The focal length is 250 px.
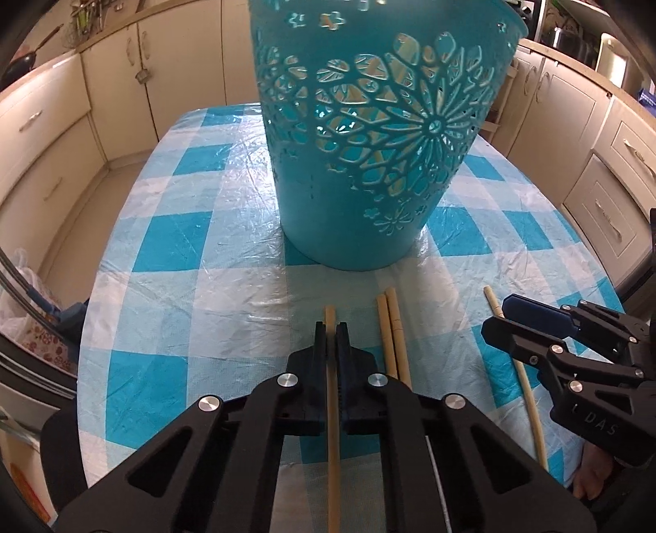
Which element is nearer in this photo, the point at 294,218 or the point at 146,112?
the point at 294,218

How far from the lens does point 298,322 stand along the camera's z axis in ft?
0.43

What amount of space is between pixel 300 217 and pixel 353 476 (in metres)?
0.13

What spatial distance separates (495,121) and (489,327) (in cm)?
104.4

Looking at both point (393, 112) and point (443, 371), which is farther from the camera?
point (443, 371)

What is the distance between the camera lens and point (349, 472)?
0.09 meters

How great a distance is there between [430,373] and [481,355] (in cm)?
3.8

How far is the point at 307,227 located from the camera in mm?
137

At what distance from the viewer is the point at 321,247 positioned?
0.14 metres

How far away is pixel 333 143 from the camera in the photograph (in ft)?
0.28

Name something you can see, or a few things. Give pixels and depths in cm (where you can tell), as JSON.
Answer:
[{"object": "teal plastic basket", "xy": [368, 164], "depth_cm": 9.1}, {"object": "plastic bag", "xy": [21, 312]}, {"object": "pan", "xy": [21, 62]}]

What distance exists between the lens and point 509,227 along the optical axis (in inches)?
7.87

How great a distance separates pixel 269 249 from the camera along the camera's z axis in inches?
6.29

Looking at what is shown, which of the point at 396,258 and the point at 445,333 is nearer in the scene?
the point at 445,333

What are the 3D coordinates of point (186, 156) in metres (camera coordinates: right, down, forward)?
(-0.148, -0.116, 0.220)

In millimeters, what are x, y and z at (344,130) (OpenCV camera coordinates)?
(7, -48, 80)

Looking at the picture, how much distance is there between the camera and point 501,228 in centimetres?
19.7

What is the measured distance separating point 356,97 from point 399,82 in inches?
0.60
